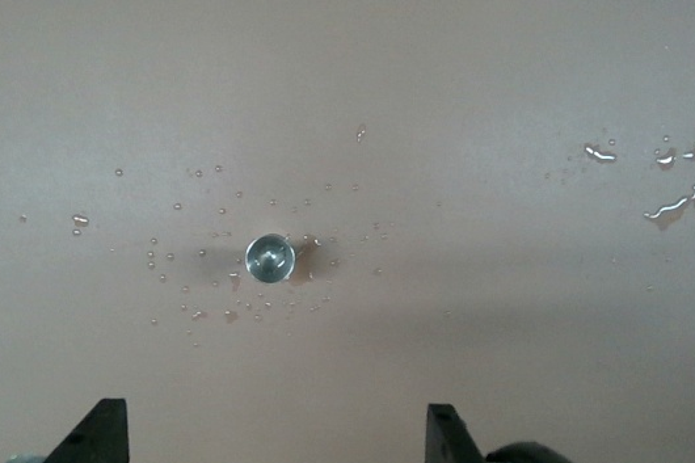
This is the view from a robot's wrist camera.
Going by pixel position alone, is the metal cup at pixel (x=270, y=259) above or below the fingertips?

above

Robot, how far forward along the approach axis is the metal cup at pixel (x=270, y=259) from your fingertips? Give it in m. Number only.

0.430

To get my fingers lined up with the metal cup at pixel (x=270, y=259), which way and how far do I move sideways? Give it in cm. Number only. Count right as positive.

-3.6

